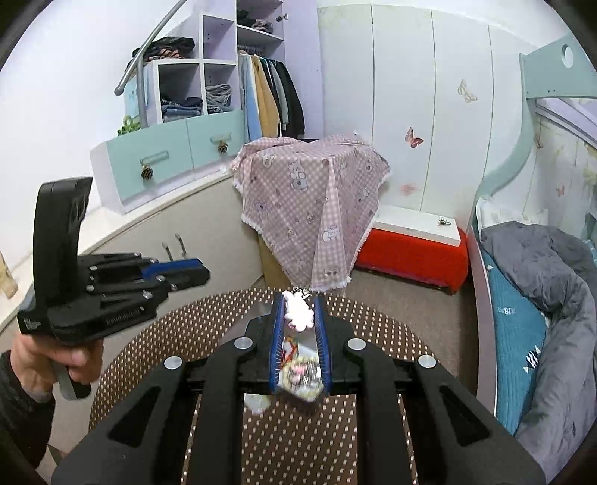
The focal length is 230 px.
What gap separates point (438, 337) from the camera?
3.315ft

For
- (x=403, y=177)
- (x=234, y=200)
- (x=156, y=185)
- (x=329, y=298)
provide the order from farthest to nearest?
(x=403, y=177), (x=234, y=200), (x=156, y=185), (x=329, y=298)

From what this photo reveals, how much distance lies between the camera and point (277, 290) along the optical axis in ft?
1.442

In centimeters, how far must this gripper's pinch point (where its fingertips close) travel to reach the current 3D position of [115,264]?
17.1

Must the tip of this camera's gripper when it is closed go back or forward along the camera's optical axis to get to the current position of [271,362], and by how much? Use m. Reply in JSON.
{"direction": "back", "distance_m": 0.059}

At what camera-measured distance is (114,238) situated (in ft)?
1.945

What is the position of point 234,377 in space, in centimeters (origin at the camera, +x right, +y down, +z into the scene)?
(-1.9, 4.1, 6.1)

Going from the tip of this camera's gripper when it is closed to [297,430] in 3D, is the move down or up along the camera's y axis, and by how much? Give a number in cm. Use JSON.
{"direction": "down", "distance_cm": 19.4}

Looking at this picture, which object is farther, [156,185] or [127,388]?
[156,185]

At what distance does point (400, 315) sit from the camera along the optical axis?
118.7cm

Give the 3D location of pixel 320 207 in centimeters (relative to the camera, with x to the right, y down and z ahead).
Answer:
(9.6, -14.9, 94.6)

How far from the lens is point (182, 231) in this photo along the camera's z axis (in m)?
0.849

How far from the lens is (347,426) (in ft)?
0.704

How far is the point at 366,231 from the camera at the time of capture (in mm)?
1320

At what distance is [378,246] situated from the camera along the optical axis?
134.3cm

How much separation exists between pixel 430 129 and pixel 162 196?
151.3cm

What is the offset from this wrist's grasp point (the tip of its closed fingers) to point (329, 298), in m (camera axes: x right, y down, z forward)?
(0.058, 0.065, 0.285)

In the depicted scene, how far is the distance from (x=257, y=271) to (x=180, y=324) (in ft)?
3.367

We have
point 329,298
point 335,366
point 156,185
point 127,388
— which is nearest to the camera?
point 335,366

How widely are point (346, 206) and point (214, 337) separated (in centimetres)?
81.0

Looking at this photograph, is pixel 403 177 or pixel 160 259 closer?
pixel 160 259

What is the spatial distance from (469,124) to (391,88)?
545 millimetres

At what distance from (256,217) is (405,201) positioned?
1022 mm

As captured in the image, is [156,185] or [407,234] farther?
[407,234]

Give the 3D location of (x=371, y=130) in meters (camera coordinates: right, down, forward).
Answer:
(0.484, -0.746, 1.335)

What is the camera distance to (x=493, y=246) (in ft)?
2.885

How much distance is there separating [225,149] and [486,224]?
1498mm
